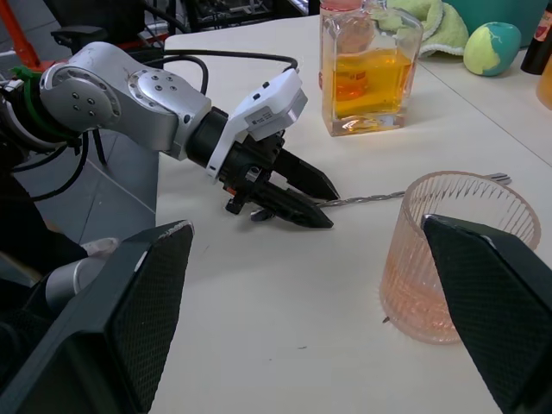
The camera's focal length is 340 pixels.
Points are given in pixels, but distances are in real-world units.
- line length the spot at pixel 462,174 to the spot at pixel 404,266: 6.5 cm.
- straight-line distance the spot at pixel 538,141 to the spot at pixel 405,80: 15.9 cm.
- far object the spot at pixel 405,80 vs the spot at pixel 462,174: The spot at pixel 405,80.
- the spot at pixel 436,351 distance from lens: 21.6 cm.
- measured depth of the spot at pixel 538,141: 36.0 cm.
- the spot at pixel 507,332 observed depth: 6.8 cm.
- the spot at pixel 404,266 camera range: 19.3 cm.
